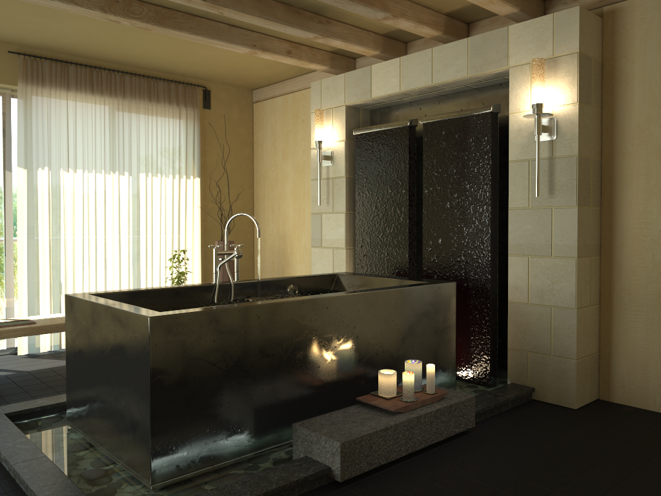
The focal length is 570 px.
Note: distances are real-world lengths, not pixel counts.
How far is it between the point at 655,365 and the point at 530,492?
154 cm

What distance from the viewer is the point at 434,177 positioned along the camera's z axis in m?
4.25

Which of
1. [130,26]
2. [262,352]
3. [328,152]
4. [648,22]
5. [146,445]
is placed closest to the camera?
[146,445]

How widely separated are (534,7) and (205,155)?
359 cm

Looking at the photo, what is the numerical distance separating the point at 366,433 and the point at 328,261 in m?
2.66

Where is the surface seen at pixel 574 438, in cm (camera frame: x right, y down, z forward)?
(128, 105, 301)

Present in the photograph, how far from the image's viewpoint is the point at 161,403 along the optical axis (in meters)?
2.40

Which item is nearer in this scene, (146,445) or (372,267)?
(146,445)

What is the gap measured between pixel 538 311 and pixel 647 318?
2.03 ft

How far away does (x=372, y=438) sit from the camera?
2562mm

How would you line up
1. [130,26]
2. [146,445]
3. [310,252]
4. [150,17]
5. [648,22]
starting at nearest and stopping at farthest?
[146,445] < [648,22] < [150,17] < [130,26] < [310,252]

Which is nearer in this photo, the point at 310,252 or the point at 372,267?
the point at 372,267

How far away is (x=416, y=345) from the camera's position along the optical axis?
3516 mm

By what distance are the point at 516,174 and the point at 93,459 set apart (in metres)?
2.94

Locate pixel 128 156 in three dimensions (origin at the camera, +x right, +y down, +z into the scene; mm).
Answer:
(-1946, -794, 5503)

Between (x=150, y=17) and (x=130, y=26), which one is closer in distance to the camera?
(x=150, y=17)

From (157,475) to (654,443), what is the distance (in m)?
2.45

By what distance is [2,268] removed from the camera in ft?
16.4

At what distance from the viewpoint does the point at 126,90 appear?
18.0 feet

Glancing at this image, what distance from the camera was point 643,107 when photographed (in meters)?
3.46

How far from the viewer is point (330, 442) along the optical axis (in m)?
2.47

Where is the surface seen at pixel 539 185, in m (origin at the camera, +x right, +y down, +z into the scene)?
(1.28, -0.33, 3.51)

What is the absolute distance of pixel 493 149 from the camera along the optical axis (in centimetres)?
390
